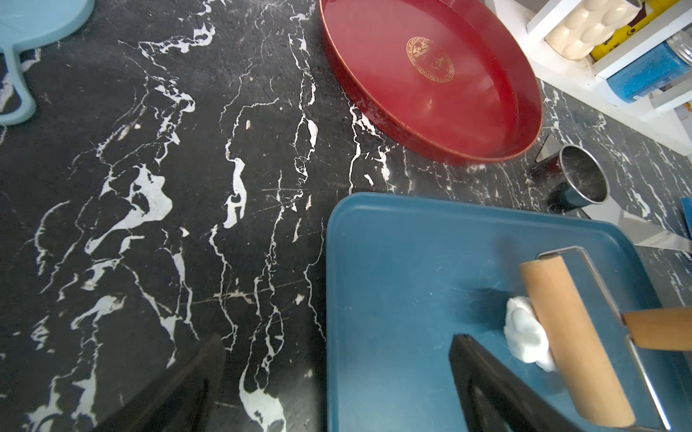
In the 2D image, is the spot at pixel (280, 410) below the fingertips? yes
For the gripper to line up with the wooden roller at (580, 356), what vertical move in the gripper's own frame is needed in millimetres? down 68 mm
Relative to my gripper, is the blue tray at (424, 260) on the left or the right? right
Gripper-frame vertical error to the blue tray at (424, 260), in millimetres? down 38 mm
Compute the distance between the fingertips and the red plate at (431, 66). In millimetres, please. around 323 mm
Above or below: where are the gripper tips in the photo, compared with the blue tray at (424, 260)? below
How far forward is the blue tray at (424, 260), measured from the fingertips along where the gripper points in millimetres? around 102 mm
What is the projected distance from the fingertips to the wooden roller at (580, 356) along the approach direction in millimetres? around 42 mm
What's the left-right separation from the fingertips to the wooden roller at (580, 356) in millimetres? right 164 mm
